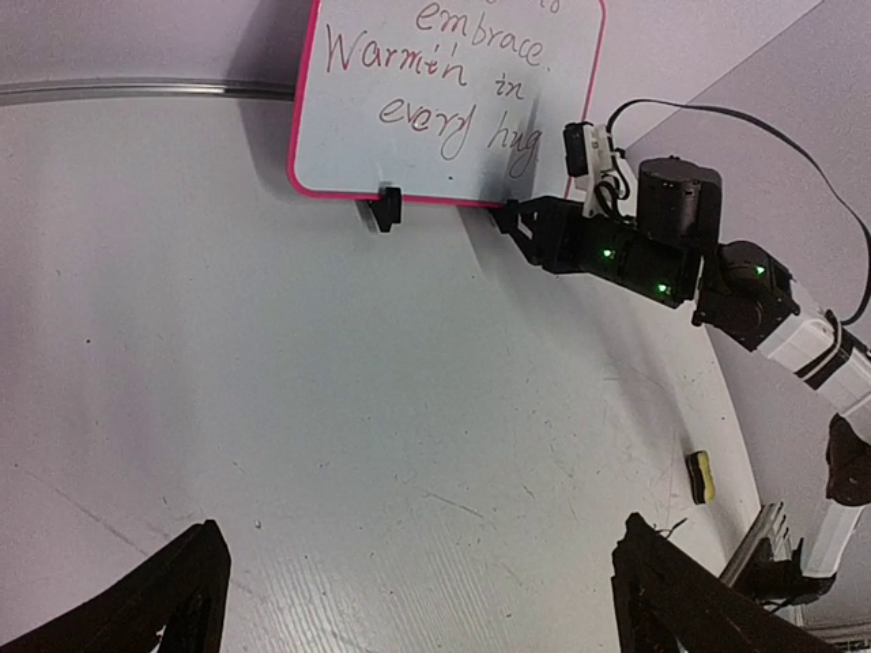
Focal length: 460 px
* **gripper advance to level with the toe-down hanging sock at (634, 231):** no toe-down hanging sock in this image
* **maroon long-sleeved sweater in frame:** false
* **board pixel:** (408, 136)
